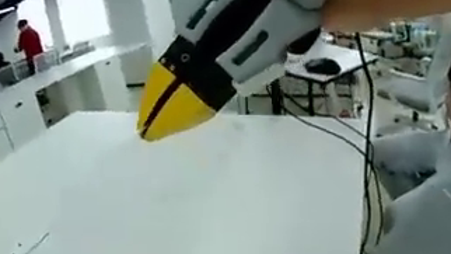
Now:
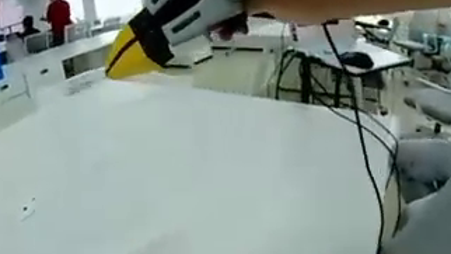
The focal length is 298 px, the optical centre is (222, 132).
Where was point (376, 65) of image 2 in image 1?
[343, 69]
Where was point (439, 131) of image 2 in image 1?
[417, 119]
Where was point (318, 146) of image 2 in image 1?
[292, 160]
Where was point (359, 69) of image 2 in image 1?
[327, 76]
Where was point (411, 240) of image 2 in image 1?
[395, 247]
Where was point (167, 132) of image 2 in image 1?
[142, 162]
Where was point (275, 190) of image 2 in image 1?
[252, 212]
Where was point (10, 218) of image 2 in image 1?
out of view
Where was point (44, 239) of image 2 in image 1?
out of view
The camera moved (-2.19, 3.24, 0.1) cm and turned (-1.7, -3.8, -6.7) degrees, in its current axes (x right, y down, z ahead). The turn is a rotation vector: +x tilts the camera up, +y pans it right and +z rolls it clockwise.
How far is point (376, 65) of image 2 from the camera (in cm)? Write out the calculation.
Match in image 1: (343, 69)
Lens distortion: too large to triangulate
Depth by eye ~ 73.4 cm
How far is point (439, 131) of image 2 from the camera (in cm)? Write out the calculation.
Match in image 1: (417, 119)
Lens distortion: too large to triangulate
Depth by eye ~ 161.8 cm
